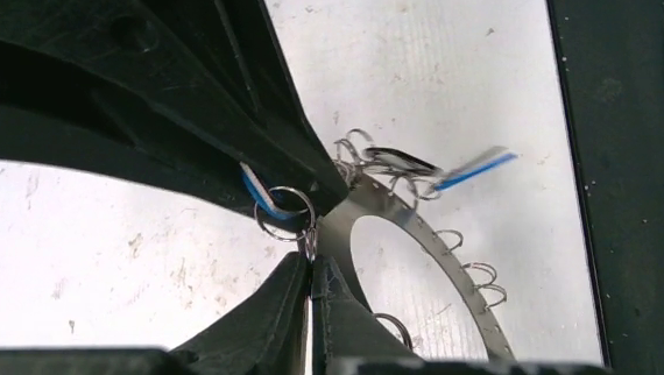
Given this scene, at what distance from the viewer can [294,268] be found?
0.414ft

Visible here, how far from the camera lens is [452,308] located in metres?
0.32

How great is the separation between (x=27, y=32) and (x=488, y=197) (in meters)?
0.29

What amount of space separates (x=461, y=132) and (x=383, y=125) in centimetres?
5.7

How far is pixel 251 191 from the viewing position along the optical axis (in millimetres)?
141

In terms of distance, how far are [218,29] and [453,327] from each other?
0.25m

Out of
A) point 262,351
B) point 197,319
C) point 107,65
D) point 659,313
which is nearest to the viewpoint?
point 262,351

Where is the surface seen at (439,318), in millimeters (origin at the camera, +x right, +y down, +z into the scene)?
(70, 85, 322)

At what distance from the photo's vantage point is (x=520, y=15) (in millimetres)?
351

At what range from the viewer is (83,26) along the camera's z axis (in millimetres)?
96

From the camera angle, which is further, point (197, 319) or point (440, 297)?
point (197, 319)

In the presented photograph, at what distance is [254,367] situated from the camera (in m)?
0.07

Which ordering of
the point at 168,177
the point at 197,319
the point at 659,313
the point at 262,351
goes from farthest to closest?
1. the point at 197,319
2. the point at 659,313
3. the point at 168,177
4. the point at 262,351

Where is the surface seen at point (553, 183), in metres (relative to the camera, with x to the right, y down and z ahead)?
(0.139, -0.002, 0.315)

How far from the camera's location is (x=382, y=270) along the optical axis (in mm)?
344

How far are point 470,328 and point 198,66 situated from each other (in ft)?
0.85

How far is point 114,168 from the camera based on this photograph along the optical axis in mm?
126

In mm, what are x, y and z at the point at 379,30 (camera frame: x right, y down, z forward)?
(36, -120, 393)

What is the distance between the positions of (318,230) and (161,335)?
0.966 feet

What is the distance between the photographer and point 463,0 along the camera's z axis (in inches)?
14.61

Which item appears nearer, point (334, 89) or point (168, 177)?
point (168, 177)

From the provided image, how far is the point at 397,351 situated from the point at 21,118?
0.09 meters
